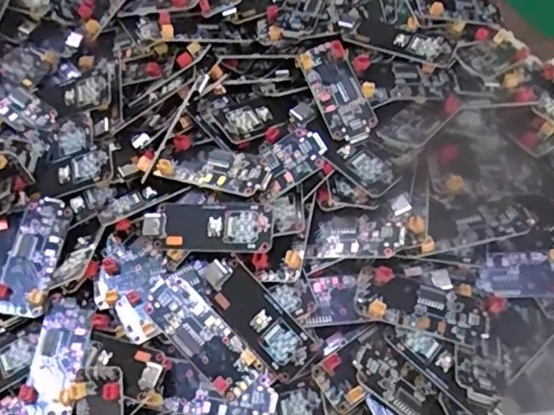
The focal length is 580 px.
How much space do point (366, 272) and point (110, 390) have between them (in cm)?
10.2

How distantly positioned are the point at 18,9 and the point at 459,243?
24.3 centimetres

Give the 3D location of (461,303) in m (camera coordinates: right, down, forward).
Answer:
(0.069, 0.036, 0.219)

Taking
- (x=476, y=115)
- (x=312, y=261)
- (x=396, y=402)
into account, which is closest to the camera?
(x=396, y=402)

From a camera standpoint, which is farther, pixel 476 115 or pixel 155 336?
pixel 476 115

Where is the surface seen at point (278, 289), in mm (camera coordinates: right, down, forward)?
(1, 31, 220)

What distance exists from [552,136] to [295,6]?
132 millimetres

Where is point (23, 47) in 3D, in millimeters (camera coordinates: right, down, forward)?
(-129, -81, 295)

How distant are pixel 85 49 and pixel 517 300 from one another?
0.239 meters

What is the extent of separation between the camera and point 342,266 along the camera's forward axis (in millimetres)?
230

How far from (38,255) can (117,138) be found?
0.064 metres

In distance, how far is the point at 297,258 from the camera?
217 mm

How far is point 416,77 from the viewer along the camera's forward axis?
25.0cm

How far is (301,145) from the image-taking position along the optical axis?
0.228 metres

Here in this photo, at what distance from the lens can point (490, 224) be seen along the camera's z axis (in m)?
0.230

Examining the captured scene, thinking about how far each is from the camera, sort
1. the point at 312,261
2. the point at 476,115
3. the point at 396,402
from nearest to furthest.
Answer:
the point at 396,402 → the point at 312,261 → the point at 476,115

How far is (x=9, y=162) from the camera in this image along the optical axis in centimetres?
24.4

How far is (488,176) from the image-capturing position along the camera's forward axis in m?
0.237

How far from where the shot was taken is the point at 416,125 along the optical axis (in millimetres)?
233

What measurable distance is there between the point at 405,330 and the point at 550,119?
0.122 meters

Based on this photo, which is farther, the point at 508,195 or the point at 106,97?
the point at 106,97

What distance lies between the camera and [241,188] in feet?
0.726
